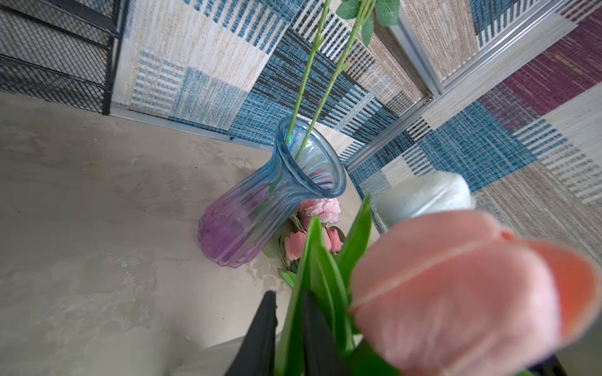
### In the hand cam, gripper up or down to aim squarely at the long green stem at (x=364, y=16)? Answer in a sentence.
It has to go up to point at the long green stem at (x=364, y=16).

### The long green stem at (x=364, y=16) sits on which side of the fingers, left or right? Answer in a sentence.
For the long green stem at (x=364, y=16), it's right.

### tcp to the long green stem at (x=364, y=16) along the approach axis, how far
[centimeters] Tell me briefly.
22.3 centimeters ahead.

